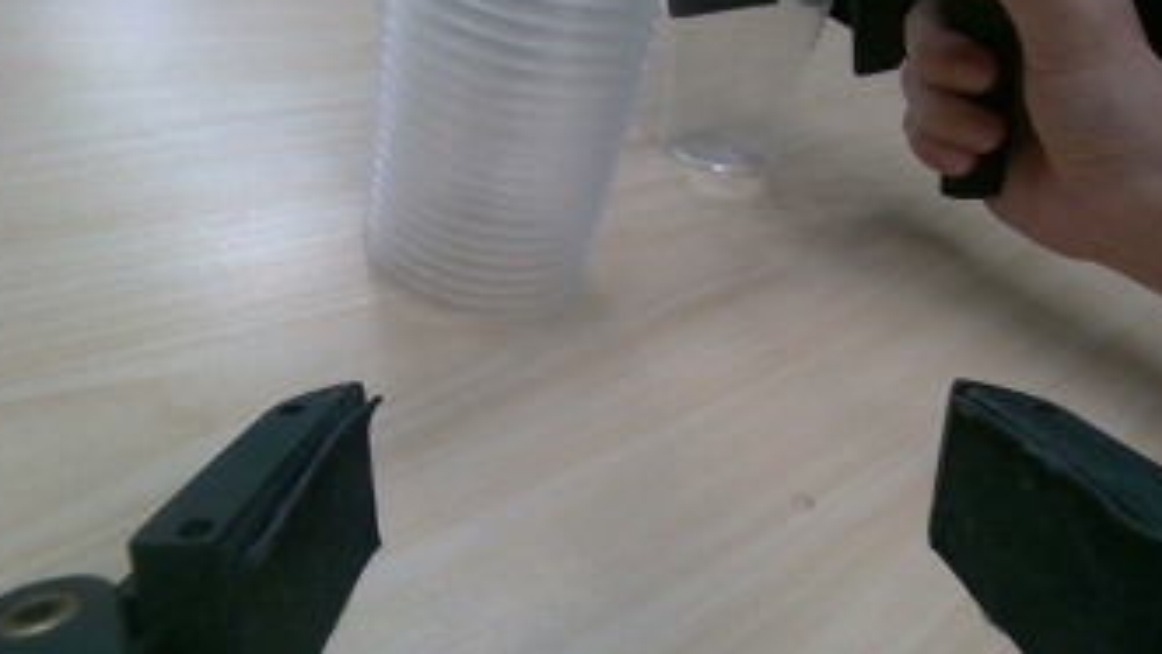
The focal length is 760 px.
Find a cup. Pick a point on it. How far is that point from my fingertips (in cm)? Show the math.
Where the fingertips would meet: at (642, 428), depth ≈ 11.4 cm
Cup: at (740, 50), depth ≈ 27.4 cm
Forward = object depth − fingertip depth = 27.4 − 11.4 = 16.0 cm
Right of the fingertips ≈ 4.9 cm
Down from the fingertips ≈ -12.6 cm
Total distance = √(forward² + right² + down²) = √(16.0² + 4.9² + (-12.6)²) = 20.9 cm
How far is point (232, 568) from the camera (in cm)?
6.4
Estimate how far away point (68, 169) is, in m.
0.230
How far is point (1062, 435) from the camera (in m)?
0.082
